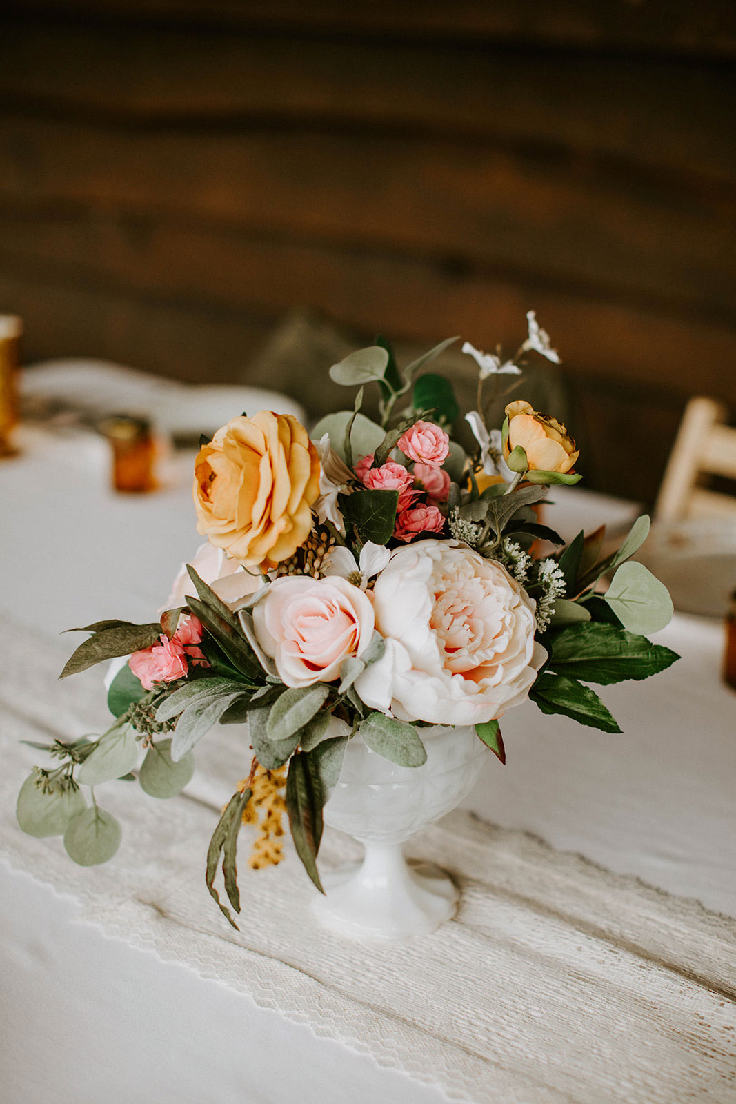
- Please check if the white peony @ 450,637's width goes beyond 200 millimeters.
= no
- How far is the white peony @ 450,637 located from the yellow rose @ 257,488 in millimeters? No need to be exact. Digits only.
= 148
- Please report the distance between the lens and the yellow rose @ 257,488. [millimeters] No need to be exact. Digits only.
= 748
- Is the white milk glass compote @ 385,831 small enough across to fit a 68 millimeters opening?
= no
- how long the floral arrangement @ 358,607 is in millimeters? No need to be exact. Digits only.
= 422
